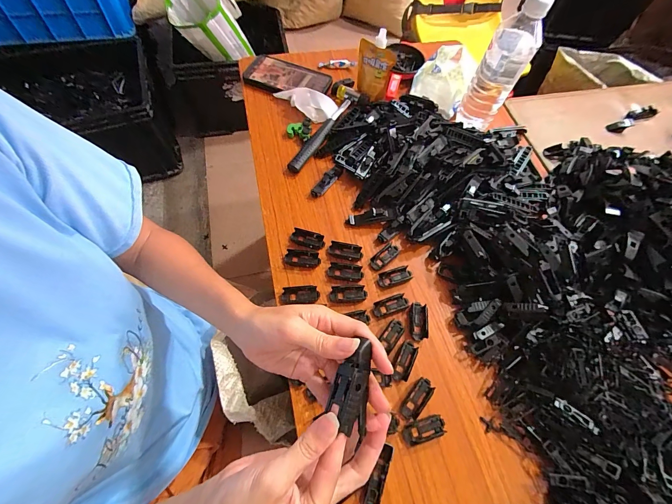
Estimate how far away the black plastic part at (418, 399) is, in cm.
37.2
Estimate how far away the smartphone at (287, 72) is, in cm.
60.5
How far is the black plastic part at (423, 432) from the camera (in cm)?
35.9
